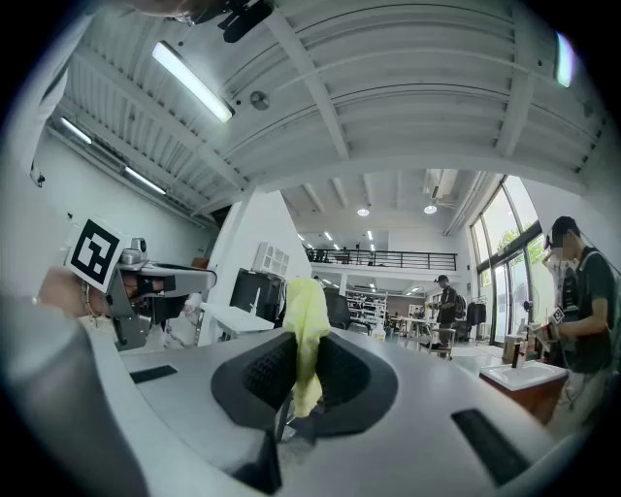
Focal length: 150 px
In this image, the depth of the spot at column 403, row 202 is roughly 5.91 metres.
A string stretched from the spot at column 359, row 221 to the spot at column 403, row 202 would measure 2.36 metres.
The Euclidean distance from the spot at column 275, row 237 to the spot at column 426, row 141 measures 3.61 metres.
